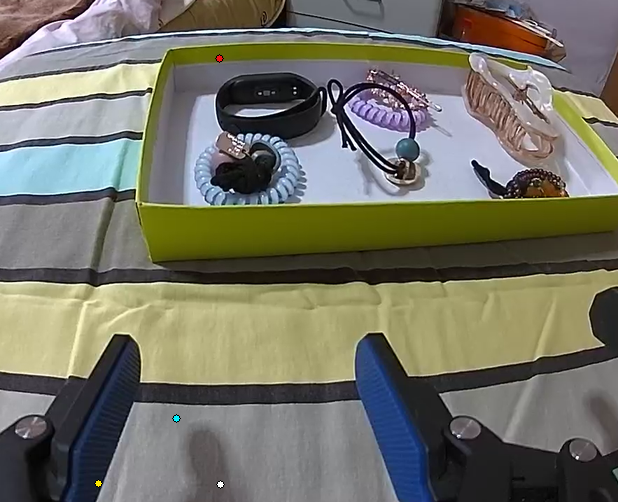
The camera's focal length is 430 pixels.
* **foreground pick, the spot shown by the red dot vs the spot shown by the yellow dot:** the spot shown by the yellow dot
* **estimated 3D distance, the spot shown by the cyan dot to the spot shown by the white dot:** 28 mm
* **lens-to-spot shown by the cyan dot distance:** 135 mm
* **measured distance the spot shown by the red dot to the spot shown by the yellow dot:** 249 mm
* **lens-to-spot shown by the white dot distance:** 123 mm
